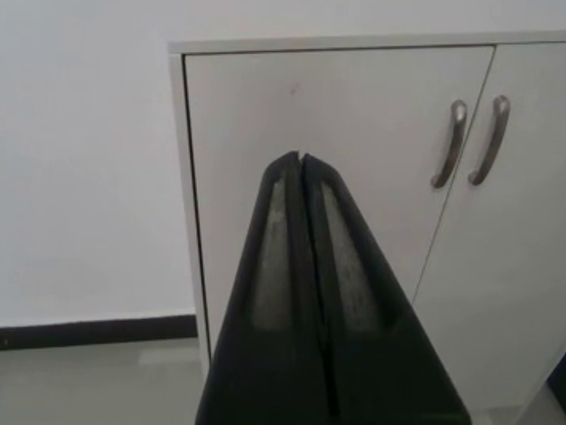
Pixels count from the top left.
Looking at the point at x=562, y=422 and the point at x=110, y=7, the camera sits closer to the point at x=110, y=7.
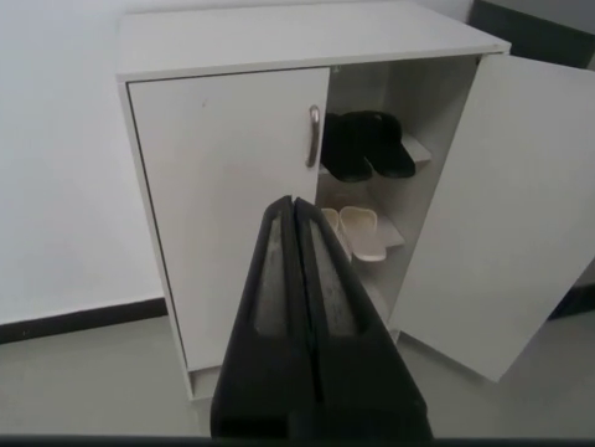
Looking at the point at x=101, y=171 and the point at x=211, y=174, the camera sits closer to the point at x=211, y=174.
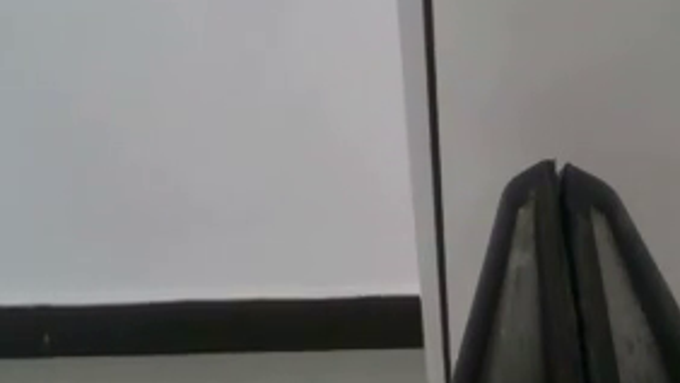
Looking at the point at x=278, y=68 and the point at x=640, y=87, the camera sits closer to the point at x=640, y=87.
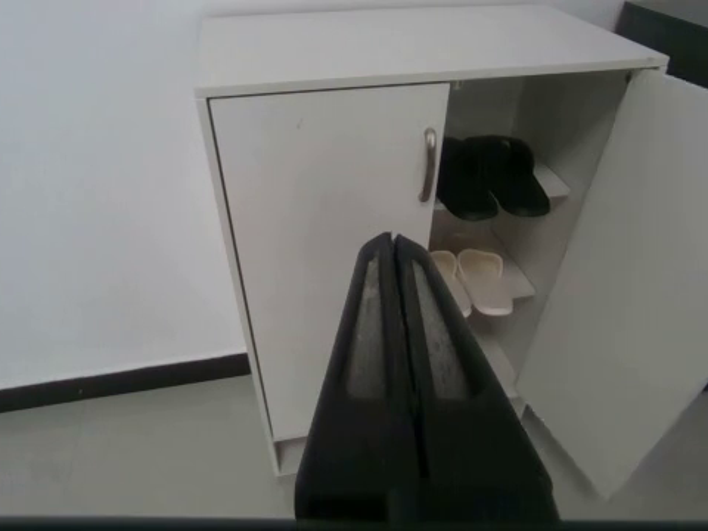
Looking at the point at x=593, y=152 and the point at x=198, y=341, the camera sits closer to the point at x=593, y=152.
